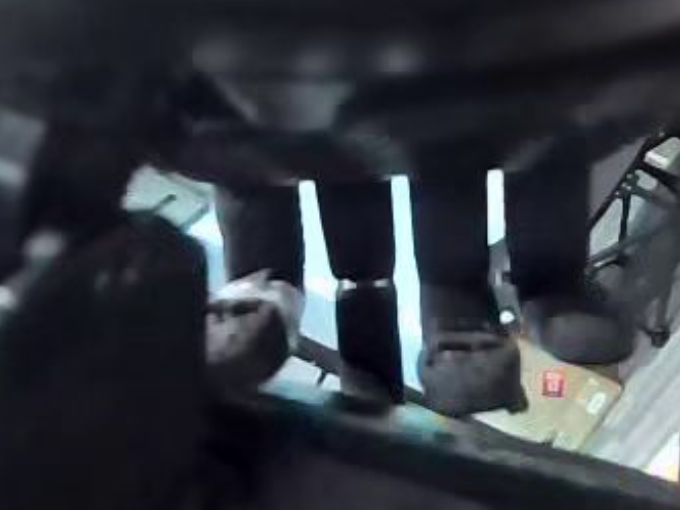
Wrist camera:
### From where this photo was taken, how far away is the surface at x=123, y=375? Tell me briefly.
Maybe 64 mm.

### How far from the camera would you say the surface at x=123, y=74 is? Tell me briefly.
It's 55 mm away.

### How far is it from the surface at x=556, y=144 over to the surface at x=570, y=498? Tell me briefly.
Looks like 50 mm.

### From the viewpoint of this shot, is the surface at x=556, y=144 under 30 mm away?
no

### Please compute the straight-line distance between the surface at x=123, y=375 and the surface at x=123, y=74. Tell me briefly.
Somewhere around 30 mm.

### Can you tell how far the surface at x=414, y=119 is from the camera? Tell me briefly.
The depth is 64 mm.

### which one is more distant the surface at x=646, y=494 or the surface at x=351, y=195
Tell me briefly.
I'd go with the surface at x=351, y=195.

